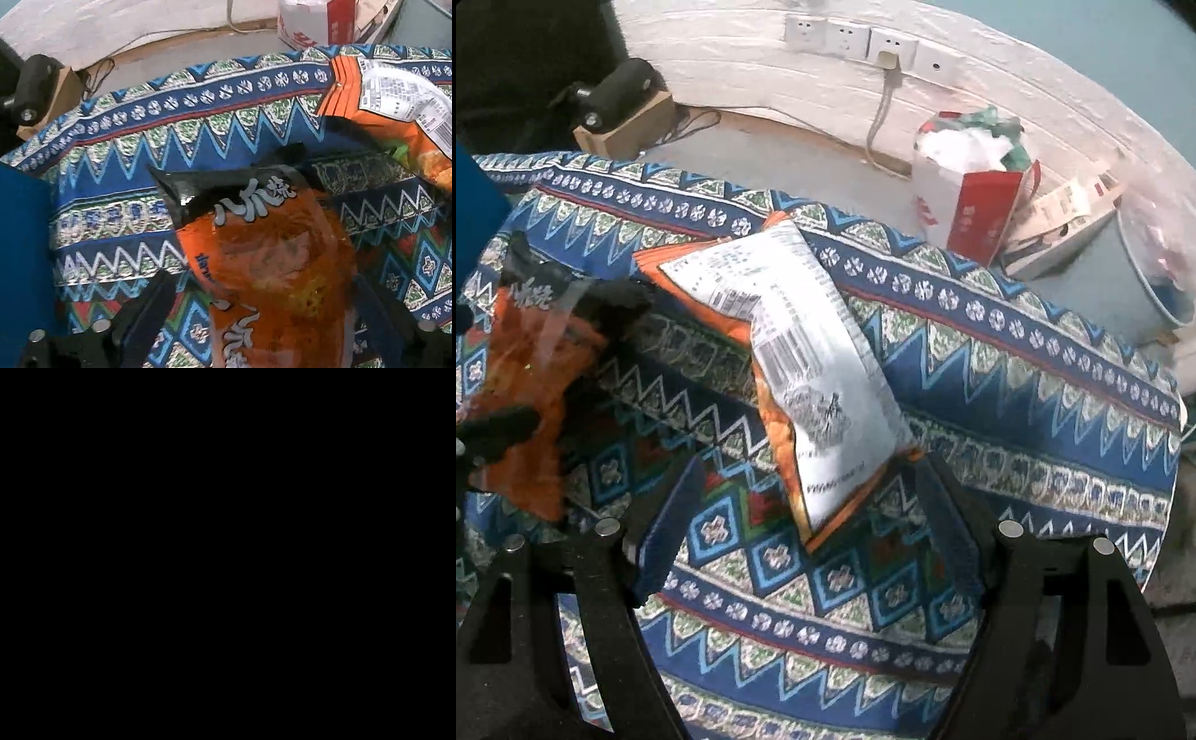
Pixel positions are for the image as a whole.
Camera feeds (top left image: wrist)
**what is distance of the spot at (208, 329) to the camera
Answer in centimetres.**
14.9 cm.

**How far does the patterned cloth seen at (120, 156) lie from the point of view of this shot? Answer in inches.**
7.3 in.

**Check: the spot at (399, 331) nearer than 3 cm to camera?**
No.

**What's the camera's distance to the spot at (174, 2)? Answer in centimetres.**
57.8 cm.

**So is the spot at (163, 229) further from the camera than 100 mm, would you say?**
Yes.

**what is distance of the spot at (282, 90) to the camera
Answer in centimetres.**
17.5 cm.

